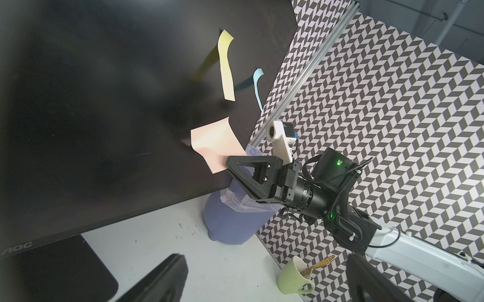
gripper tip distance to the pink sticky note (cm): 20.4
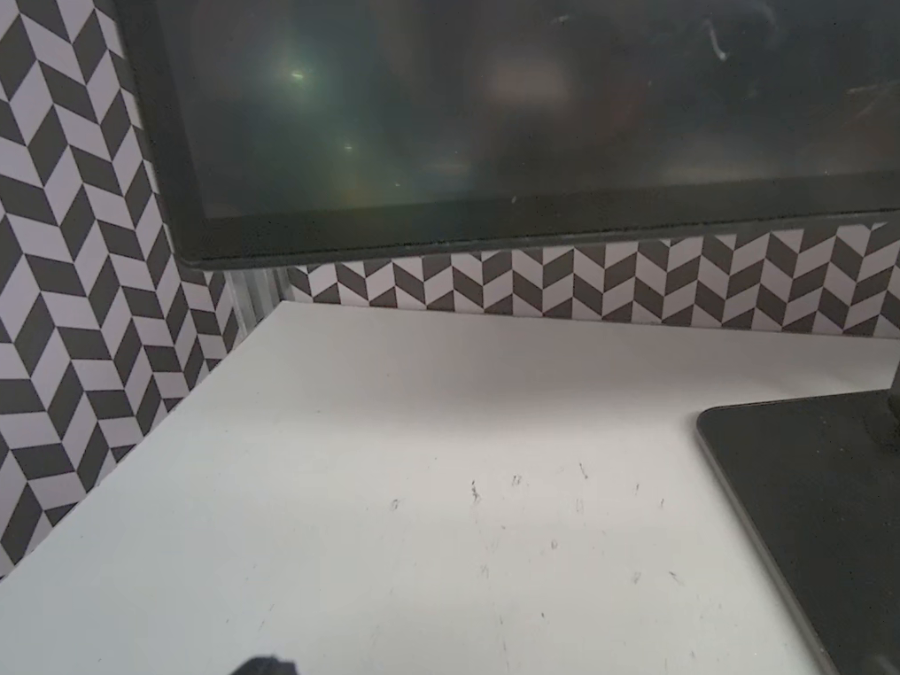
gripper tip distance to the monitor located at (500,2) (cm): 10.8
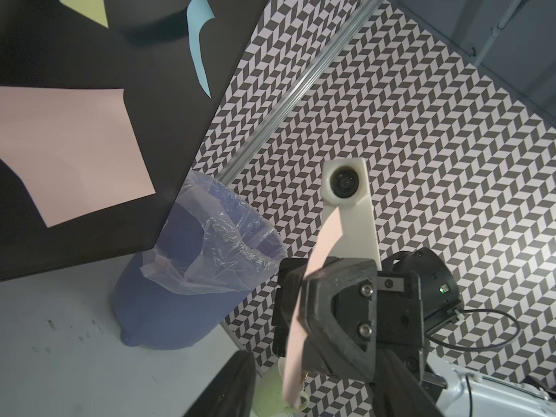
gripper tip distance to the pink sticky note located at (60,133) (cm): 19.0
